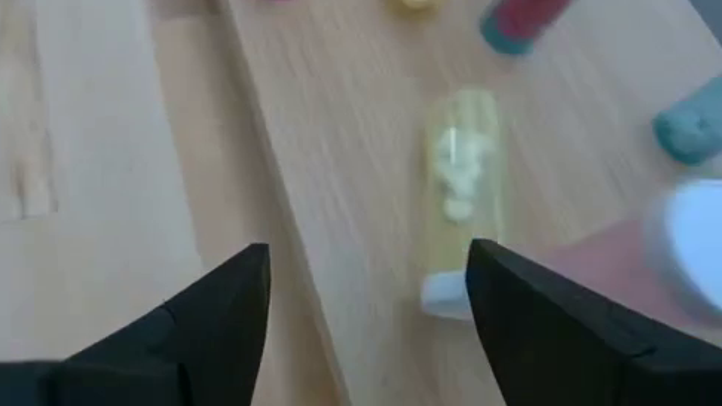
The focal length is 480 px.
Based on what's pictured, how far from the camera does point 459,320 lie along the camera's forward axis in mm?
137

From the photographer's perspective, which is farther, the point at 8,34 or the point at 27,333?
the point at 8,34

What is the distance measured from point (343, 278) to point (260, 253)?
0.131 feet

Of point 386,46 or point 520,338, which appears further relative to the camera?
point 386,46

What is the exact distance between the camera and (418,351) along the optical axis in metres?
0.131

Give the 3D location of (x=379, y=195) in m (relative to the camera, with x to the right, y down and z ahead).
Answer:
(0.005, -0.002, 0.145)

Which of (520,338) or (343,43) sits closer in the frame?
(520,338)

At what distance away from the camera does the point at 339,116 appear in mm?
151

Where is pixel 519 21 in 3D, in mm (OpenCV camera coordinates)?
(54, -63, 168)

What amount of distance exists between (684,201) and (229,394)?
86 millimetres

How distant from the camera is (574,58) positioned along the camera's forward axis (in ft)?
0.612

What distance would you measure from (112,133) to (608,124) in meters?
0.184

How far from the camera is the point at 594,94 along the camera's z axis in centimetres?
18.2

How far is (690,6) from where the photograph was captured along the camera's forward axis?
213mm

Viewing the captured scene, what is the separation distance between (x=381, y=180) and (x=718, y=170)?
12.3cm

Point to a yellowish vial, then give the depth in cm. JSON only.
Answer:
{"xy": [459, 194], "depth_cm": 15.3}

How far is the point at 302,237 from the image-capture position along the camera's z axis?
13.4 centimetres

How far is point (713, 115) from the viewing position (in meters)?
0.165
